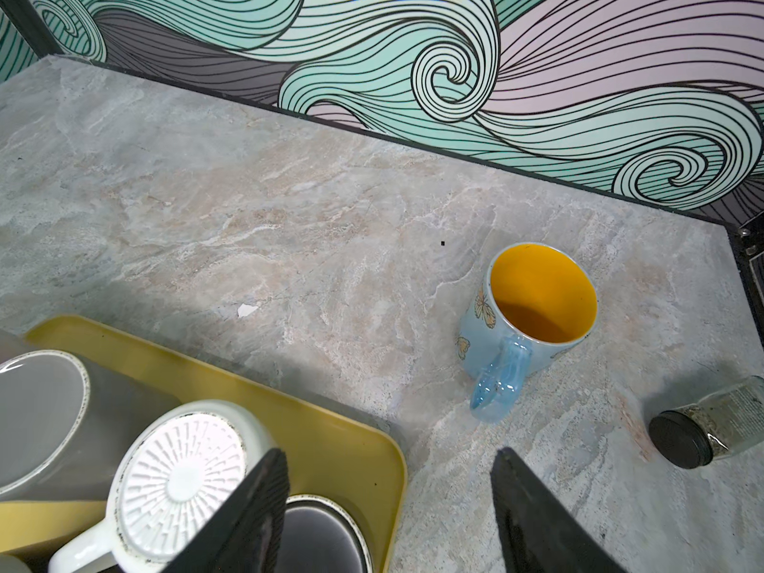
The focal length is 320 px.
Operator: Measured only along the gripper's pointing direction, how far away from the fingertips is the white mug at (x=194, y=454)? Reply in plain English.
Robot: The along-axis distance from the fingertips to the white mug at (x=194, y=454) works out to 7.2 cm.
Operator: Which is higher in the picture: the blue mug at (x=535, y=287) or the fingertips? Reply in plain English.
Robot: In the picture, the blue mug at (x=535, y=287) appears higher than the fingertips.
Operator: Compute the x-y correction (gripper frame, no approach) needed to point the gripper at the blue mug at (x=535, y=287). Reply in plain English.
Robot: To center the blue mug at (x=535, y=287) on the tool axis, the gripper moves 13.9 cm to the right and 5.1 cm down.
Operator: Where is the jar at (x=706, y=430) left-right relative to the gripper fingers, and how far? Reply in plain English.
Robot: The side-to-side move that centers the gripper on the jar at (x=706, y=430) is 26.9 cm to the right.
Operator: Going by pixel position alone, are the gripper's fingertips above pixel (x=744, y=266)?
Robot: No.
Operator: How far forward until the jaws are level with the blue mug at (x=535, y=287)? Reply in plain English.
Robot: In the pointing direction, the distance still to close between the jaws and the blue mug at (x=535, y=287) is 20.0 cm.
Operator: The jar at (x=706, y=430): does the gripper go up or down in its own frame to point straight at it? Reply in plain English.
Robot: In the end effector's frame, pointing straight at the jar at (x=706, y=430) requires the gripper to move down.
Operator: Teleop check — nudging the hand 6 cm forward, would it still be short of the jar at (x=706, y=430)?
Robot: yes
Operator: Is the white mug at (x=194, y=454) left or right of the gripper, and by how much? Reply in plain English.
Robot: To line the gripper up with the white mug at (x=194, y=454), it needs to move 11.7 cm to the left.
